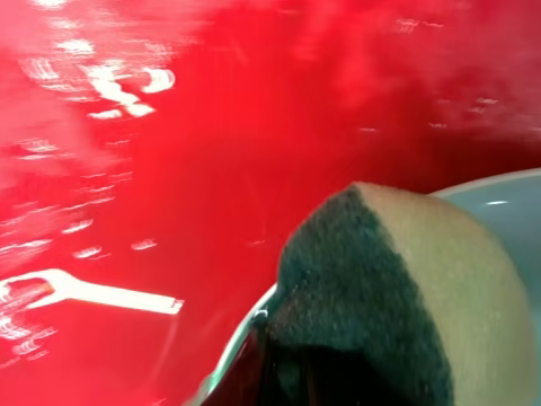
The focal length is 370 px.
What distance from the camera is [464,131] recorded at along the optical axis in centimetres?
9.0

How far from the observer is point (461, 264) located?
0.08 metres

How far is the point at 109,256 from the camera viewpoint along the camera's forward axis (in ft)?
0.36

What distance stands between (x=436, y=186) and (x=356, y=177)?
0.02m

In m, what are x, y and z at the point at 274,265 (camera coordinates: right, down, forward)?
(0.001, 0.018, 0.106)

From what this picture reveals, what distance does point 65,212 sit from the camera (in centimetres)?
10.8

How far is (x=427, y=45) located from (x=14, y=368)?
161mm

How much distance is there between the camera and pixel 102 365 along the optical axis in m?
0.12

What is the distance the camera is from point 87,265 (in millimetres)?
112

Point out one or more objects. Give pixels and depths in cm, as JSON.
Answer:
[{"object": "sponge", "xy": [400, 281], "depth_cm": 7.1}]

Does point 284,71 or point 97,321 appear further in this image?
point 97,321

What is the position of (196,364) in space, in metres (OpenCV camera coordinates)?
(-0.023, 0.051, 0.117)

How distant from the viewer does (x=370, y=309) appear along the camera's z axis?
0.237ft

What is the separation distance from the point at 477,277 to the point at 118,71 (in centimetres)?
10.1

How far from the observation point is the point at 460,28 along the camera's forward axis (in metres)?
0.09

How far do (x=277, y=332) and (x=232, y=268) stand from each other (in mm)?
32

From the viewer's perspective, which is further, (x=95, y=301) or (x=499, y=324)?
(x=95, y=301)

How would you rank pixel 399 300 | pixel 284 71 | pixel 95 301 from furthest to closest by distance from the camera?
1. pixel 95 301
2. pixel 284 71
3. pixel 399 300
